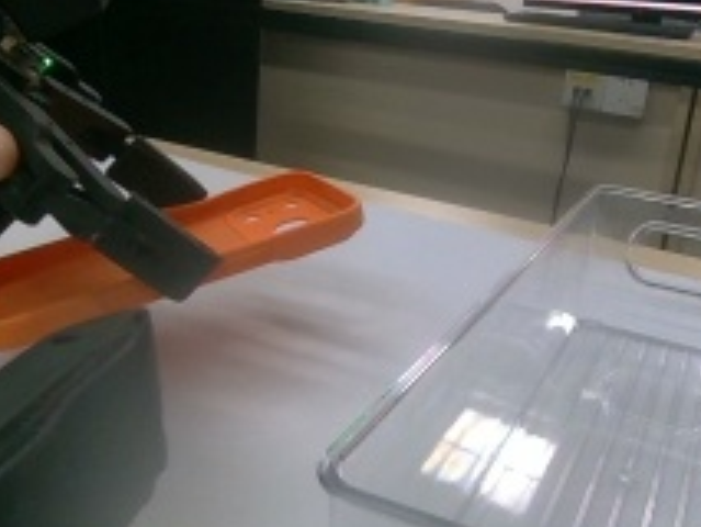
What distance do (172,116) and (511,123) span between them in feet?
2.411

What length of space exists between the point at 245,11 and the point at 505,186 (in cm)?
66.0

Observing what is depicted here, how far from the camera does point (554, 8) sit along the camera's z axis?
5.940 feet

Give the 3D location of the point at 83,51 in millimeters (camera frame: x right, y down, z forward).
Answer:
(-572, -463, 1659)

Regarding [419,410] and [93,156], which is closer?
[419,410]

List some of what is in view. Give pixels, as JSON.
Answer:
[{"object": "case", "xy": [278, 219]}]

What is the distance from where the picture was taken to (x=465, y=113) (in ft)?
5.275

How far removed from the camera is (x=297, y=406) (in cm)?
29.1

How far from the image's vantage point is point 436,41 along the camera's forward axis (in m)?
1.588

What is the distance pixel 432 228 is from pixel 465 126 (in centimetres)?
118.8

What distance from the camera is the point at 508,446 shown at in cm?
26.1

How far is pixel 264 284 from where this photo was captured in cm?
39.8

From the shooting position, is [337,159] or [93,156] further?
[337,159]

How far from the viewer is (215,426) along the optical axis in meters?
0.278

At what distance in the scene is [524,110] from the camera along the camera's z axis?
1533 mm

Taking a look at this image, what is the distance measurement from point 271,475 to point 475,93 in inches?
56.67

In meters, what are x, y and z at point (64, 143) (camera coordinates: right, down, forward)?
(-0.092, -0.039, 0.248)

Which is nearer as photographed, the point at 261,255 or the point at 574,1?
the point at 261,255
